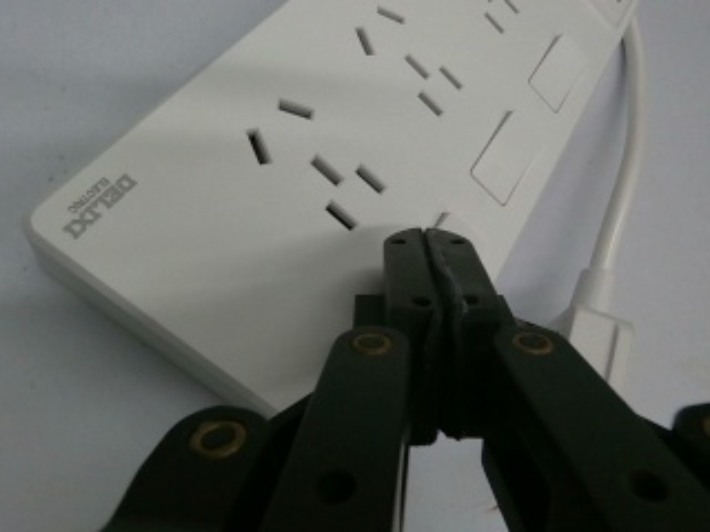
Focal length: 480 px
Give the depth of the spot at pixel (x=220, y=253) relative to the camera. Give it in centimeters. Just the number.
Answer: 9.9
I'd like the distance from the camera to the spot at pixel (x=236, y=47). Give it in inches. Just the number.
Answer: 4.4
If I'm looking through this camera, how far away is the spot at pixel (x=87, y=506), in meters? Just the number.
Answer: 0.102
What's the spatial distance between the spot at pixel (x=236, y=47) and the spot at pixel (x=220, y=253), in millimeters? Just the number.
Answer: 49
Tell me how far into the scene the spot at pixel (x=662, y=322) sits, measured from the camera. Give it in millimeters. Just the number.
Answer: 187
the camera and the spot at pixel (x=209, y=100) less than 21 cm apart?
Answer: yes
